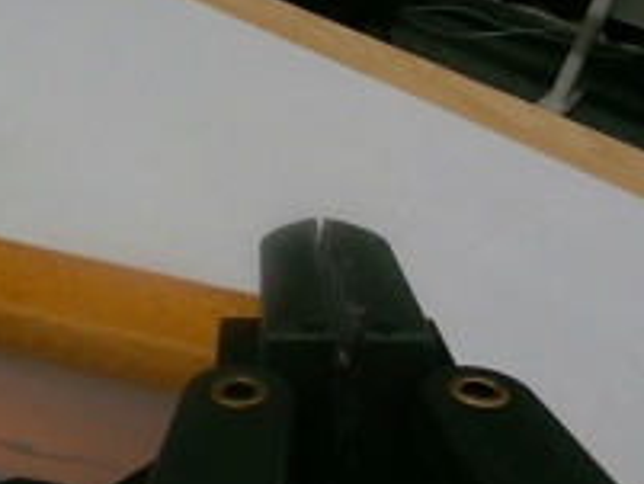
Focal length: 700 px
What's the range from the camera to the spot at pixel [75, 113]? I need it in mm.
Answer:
373
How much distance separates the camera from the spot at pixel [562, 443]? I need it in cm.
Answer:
6.7
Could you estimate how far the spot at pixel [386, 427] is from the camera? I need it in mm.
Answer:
81
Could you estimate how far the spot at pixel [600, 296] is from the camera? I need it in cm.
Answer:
33.6
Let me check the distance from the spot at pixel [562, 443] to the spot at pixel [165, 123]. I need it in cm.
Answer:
34.3
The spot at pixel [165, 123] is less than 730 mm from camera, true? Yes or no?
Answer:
yes
